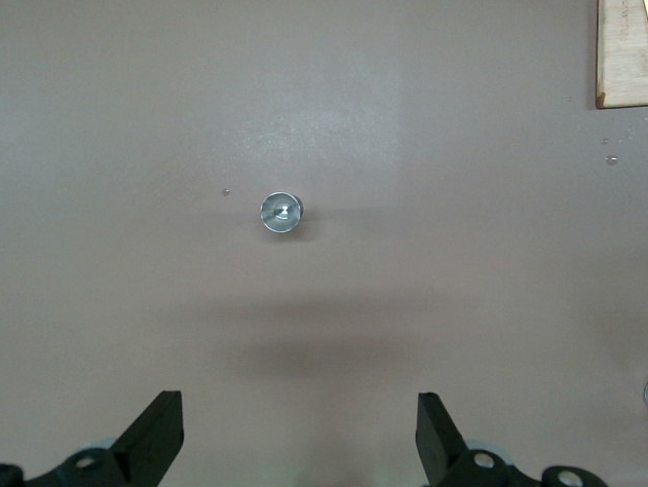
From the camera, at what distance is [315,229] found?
1.952ft

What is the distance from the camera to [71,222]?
0.60m

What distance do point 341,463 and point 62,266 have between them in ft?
1.77

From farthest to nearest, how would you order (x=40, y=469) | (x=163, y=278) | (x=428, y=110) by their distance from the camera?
(x=40, y=469) → (x=163, y=278) → (x=428, y=110)

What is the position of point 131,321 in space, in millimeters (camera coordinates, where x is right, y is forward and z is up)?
(-299, 617, -121)

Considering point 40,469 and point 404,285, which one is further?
point 40,469

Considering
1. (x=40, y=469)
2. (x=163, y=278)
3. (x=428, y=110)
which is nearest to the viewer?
(x=428, y=110)

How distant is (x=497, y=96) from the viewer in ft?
1.86

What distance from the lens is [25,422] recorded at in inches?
25.21

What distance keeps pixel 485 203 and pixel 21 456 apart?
2.766 ft

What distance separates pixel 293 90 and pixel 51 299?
1.601ft

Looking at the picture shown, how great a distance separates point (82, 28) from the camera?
564 mm

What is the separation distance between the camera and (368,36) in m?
0.56

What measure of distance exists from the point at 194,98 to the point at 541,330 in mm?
628

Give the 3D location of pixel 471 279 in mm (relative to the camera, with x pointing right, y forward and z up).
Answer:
(225, 601, -56)

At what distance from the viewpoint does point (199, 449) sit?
2.110 feet

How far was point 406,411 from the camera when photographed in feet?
2.07

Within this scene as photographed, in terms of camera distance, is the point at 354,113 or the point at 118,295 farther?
the point at 118,295

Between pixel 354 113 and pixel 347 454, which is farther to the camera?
pixel 347 454

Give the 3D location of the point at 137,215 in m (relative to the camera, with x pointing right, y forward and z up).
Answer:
(-0.280, 0.596, 0.042)

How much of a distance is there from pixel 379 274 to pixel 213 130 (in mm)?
324

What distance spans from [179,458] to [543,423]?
0.60 m

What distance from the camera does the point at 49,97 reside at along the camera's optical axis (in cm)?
57.6
